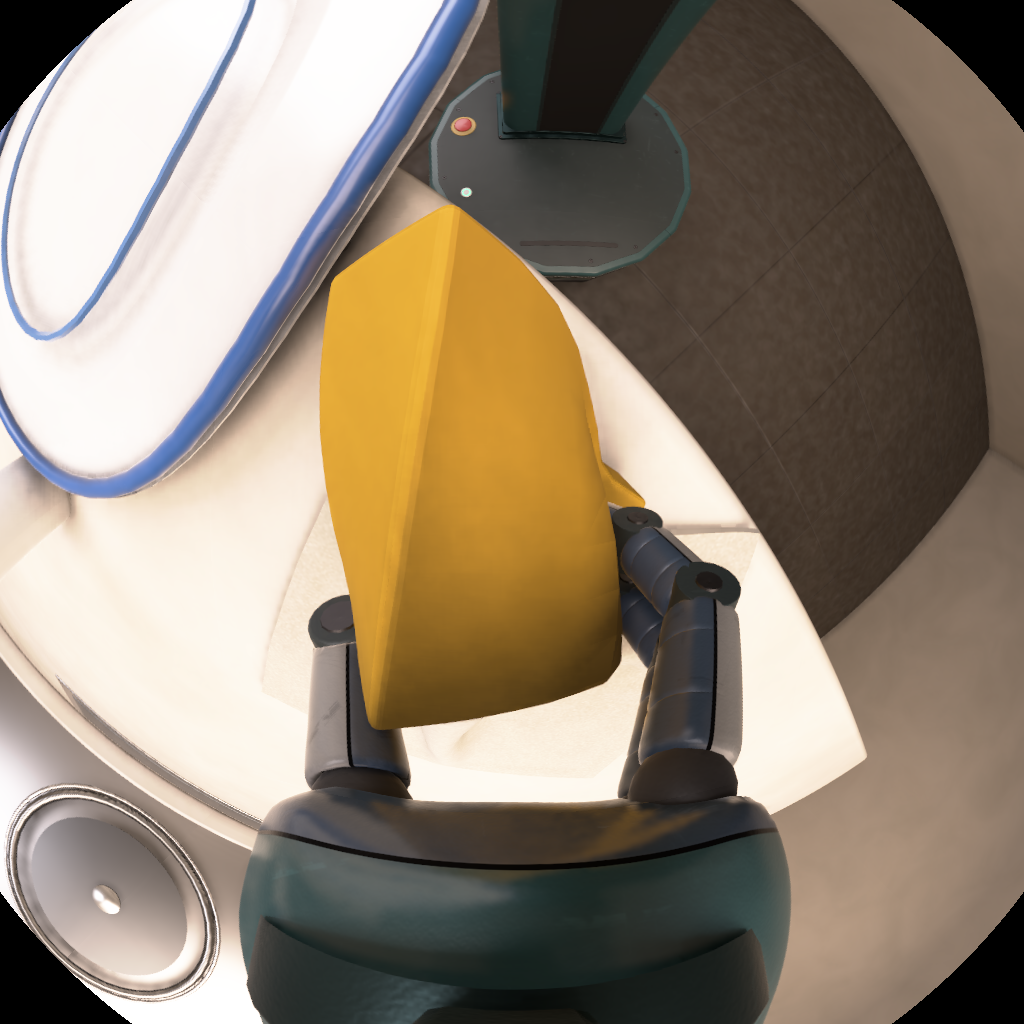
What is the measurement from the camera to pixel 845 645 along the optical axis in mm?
1411

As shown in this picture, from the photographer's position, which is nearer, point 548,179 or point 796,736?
point 796,736

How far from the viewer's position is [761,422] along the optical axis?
100.5cm

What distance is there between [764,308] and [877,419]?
71.9cm

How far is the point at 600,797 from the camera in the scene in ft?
1.11

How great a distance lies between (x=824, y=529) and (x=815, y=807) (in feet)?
4.38

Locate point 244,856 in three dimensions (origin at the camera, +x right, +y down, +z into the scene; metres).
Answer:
(-0.957, 1.232, 0.728)

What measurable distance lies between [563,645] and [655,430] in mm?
104

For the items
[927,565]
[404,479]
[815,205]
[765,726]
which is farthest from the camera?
[927,565]

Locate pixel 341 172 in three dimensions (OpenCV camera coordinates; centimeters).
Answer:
(-4.9, -9.7, 7.1)

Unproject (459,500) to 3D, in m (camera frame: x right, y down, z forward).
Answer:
(-0.006, -0.001, 0.047)

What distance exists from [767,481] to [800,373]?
1.260ft

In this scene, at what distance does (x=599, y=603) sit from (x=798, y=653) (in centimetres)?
26.0

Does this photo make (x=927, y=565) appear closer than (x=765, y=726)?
No

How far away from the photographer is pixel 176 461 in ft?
0.39

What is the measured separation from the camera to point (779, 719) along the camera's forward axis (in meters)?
0.27

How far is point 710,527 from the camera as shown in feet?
0.53

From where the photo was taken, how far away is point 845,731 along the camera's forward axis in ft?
1.10

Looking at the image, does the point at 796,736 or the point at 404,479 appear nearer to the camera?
the point at 404,479

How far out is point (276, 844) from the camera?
0.03 meters

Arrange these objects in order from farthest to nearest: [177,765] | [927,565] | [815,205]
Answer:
[927,565] → [815,205] → [177,765]

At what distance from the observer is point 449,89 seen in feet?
1.79

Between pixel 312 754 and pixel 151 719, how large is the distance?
657 mm
